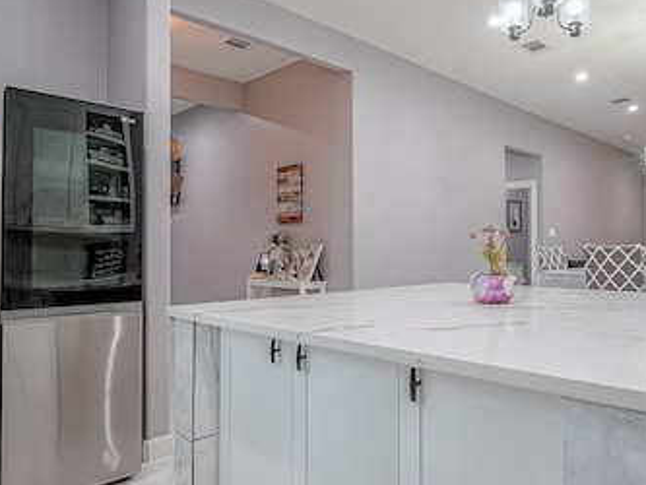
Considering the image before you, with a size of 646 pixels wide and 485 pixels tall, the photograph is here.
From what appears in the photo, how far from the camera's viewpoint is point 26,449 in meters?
2.58

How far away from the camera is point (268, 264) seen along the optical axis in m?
5.24

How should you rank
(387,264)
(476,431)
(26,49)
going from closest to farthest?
(476,431) < (26,49) < (387,264)

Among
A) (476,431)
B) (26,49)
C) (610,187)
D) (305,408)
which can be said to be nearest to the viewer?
(476,431)

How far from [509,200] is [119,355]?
6203 mm

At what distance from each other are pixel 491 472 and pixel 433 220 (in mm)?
4159

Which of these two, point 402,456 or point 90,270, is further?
point 90,270

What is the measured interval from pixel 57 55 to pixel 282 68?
252cm

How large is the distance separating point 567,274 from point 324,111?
245 centimetres

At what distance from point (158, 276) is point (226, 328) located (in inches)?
48.8

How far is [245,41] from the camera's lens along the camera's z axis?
435 cm

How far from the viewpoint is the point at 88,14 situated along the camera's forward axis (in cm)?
324

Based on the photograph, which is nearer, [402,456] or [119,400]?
[402,456]

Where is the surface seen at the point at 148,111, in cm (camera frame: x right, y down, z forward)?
(-82, -65, 293)

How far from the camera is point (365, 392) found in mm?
1378

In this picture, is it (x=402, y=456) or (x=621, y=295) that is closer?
(x=402, y=456)

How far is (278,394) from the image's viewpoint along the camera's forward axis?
167cm

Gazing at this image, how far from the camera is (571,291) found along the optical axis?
2270 mm

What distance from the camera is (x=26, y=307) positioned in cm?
257

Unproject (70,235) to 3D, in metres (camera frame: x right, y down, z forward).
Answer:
(-1.04, -0.04, 2.67)

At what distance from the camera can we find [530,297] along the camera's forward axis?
209 cm

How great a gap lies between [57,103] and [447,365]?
2.24 meters

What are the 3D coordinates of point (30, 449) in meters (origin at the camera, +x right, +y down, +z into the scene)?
(-1.13, 0.81, 2.59)
